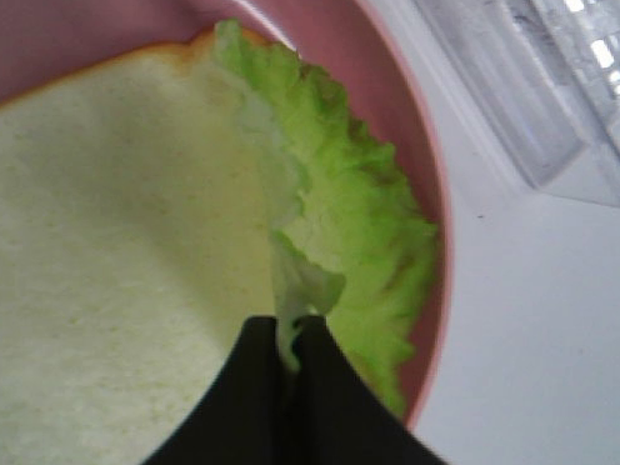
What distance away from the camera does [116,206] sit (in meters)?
0.156

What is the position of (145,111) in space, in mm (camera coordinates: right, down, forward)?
(-43, -31, 158)

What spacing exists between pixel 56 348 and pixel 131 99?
0.066 m

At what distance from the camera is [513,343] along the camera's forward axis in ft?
0.804

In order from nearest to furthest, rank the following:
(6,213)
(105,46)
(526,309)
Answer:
(6,213) < (105,46) < (526,309)

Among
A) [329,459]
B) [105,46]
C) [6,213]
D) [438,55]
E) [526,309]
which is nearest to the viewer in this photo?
[329,459]

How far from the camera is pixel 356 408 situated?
3.39 inches

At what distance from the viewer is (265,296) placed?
172 millimetres

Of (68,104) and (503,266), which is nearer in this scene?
(68,104)

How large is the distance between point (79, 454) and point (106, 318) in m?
0.035

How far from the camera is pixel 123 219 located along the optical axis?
0.157 meters

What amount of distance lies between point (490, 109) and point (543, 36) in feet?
0.175

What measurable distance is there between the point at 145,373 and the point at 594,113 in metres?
0.147

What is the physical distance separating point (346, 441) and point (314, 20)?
13.4 cm

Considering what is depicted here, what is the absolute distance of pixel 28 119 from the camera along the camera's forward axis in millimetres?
147

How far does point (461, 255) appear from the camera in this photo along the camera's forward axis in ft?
0.762

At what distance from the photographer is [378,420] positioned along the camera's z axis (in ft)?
0.272

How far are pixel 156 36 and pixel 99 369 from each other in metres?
0.093

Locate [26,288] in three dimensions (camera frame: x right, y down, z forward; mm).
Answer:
(-69, 14, 150)

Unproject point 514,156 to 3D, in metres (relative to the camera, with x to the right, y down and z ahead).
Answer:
(0.077, -0.029, 0.238)

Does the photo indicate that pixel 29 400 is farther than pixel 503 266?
No

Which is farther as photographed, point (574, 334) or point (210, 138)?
point (574, 334)

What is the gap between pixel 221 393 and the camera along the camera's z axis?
8.9 centimetres
